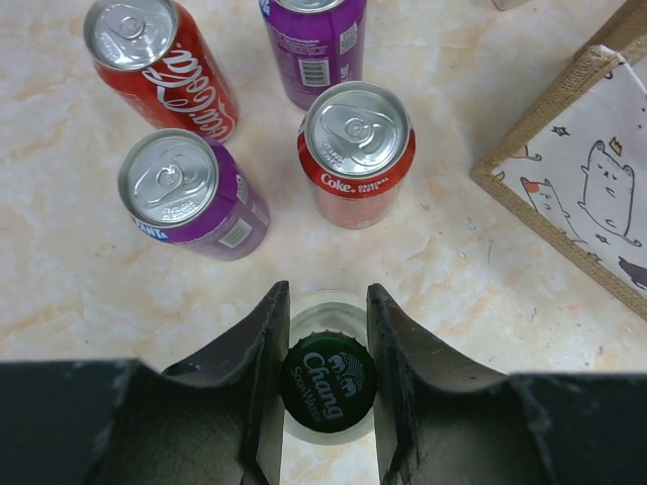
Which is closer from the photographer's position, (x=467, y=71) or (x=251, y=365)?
(x=251, y=365)

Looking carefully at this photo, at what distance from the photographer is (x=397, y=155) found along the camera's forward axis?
199mm

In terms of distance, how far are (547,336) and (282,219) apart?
21.9 cm

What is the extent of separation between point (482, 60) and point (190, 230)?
27.8 centimetres

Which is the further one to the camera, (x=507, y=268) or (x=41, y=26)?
(x=41, y=26)

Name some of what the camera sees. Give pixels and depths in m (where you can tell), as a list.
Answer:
- dark green cap (327, 387)
- red Coke can (355, 152): 0.200 m
- canvas bag (591, 192): 0.226 m

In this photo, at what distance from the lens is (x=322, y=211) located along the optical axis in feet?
0.931

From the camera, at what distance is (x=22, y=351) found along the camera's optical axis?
0.307 meters

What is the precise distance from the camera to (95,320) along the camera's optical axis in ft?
1.011

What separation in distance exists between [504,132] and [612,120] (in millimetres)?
139

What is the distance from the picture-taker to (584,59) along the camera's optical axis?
0.166 m

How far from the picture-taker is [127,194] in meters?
0.205

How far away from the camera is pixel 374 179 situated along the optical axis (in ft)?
0.660

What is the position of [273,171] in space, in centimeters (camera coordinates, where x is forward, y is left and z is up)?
(32.1, 4.5, 5.8)

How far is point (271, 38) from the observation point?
0.248 m

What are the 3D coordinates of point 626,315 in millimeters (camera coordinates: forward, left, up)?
(291, -222, -54)

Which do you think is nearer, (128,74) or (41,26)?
(128,74)

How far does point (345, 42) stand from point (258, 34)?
0.137 metres
